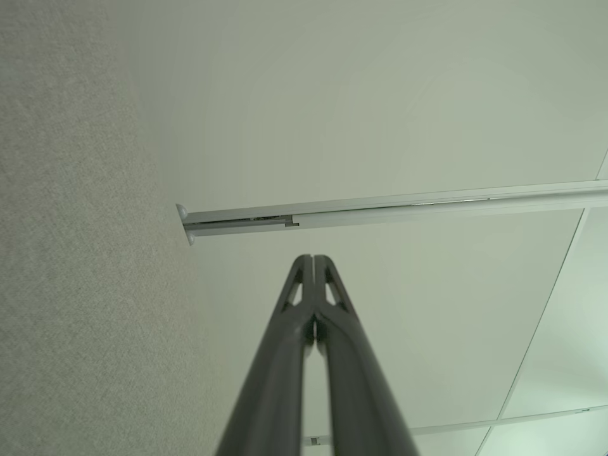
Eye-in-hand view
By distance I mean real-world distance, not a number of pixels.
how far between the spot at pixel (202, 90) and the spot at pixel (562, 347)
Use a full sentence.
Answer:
Going straight from the spot at pixel (202, 90) to the spot at pixel (562, 347) covers 134.2 cm.
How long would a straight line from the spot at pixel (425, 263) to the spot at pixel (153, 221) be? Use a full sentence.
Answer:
The segment joining the spot at pixel (425, 263) and the spot at pixel (153, 221) has a length of 71.2 cm.
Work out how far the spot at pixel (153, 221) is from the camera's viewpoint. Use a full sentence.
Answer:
The distance from the camera to the spot at pixel (153, 221) is 32.7 cm.
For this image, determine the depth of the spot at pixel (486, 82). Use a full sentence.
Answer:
The spot at pixel (486, 82) appears at a camera distance of 62.5 cm.
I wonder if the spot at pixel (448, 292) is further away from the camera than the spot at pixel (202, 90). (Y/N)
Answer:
Y
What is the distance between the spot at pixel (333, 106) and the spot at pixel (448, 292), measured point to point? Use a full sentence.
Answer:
The vector from the spot at pixel (333, 106) to the spot at pixel (448, 292) has a length of 61.5 cm.
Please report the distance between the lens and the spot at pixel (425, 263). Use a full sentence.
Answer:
The spot at pixel (425, 263) has a depth from the camera of 83.4 cm.
